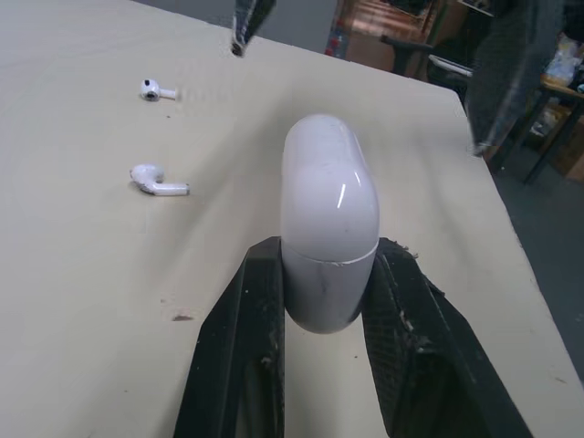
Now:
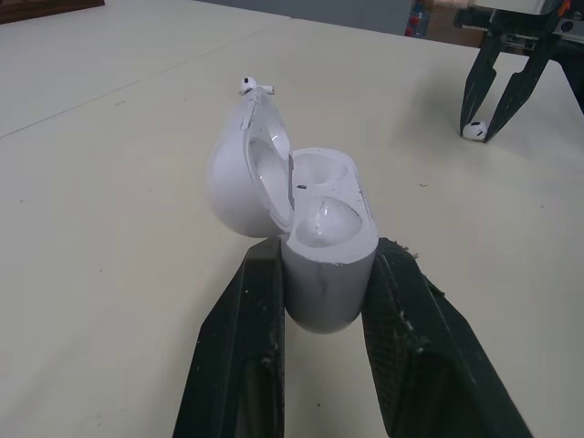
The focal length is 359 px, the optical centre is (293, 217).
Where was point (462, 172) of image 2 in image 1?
hidden
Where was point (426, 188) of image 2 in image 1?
hidden
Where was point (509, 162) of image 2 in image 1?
[414, 179]
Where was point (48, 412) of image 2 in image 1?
out of view
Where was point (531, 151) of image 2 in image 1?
[434, 169]
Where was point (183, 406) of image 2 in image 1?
on the gripper
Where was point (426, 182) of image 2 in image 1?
hidden
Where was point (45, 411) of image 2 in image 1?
out of view
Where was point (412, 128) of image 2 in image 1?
hidden
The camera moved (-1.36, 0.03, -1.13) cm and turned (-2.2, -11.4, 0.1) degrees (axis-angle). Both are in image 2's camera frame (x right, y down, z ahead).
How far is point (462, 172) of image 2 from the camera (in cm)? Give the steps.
In image 1: hidden, so can't triangulate
Estimated depth ≈ 24.5 cm
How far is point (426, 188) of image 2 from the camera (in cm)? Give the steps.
In image 1: hidden, so can't triangulate
Estimated depth ≈ 22.6 cm
